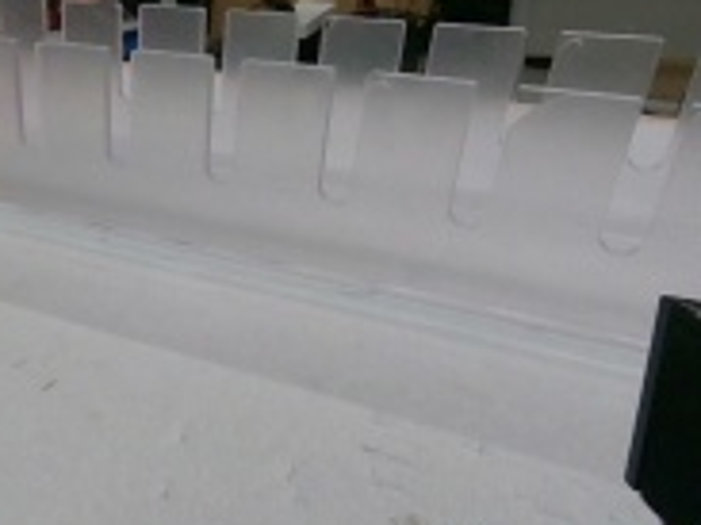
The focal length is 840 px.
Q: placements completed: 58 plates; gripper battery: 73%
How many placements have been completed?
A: 58 plates
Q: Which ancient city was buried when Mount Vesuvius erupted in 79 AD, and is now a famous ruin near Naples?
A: Pompeii was buried by the eruption of Mount Vesuvius.
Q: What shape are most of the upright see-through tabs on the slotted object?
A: Rectangular
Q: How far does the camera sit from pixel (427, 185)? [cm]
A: 24.1
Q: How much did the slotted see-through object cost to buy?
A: The photo can't show what it cost, so I can't tell.
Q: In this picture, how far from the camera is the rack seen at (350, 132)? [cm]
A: 24.2
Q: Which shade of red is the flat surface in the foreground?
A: The surface in the foreground isn't red; it is whitish.
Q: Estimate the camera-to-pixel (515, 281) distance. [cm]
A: 24.5
